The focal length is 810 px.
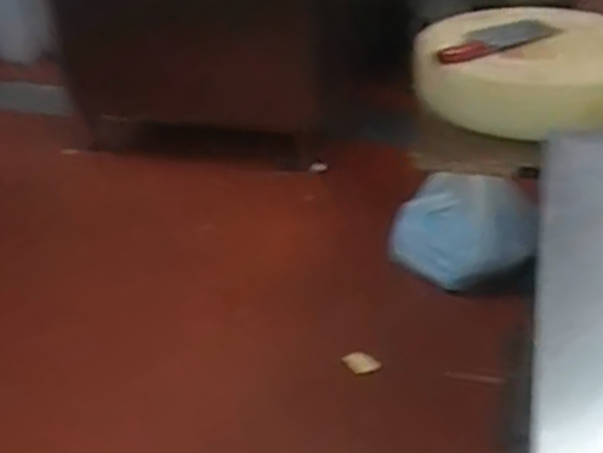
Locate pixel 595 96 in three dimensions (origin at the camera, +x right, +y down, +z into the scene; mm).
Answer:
(455, -201, 1262)

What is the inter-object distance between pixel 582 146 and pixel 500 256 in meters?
0.973

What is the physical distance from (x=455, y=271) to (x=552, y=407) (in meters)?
1.406

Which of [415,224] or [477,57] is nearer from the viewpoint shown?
[477,57]

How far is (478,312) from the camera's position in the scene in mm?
1990

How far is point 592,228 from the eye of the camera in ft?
3.135

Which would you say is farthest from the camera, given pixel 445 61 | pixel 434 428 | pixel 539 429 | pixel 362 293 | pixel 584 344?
pixel 362 293

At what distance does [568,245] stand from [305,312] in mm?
1267

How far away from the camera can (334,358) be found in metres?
1.948

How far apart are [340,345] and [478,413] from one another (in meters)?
0.390

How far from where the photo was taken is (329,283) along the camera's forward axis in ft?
7.113

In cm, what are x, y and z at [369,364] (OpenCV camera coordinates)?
(15.6, 31.8, 185.8)

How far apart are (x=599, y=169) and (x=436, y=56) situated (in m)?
0.370

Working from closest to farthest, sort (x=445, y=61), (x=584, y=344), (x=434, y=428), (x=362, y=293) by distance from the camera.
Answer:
(x=584, y=344), (x=445, y=61), (x=434, y=428), (x=362, y=293)

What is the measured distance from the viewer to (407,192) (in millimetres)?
2223

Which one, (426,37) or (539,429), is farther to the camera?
(426,37)

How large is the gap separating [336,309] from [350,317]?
51 mm

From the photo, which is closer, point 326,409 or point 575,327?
point 575,327

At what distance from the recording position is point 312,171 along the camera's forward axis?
8.038 ft

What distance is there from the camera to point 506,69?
1319mm

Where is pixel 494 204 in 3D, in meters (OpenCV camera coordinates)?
(0.506, -0.057, 2.131)

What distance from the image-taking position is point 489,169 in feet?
4.211

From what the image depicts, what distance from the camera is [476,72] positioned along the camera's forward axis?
132.1 cm
